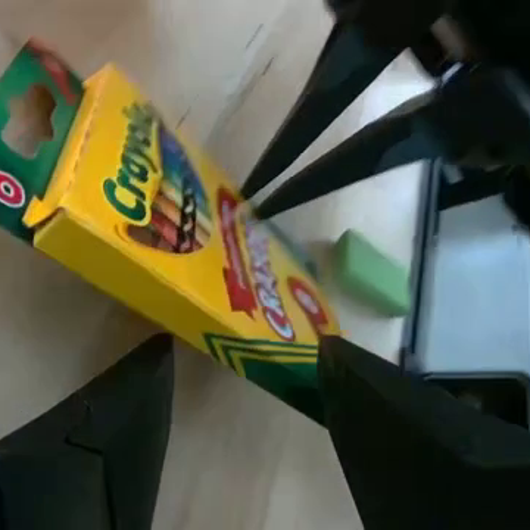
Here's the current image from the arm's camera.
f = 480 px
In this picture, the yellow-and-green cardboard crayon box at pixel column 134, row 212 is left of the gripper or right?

left

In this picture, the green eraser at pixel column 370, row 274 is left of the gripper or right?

right

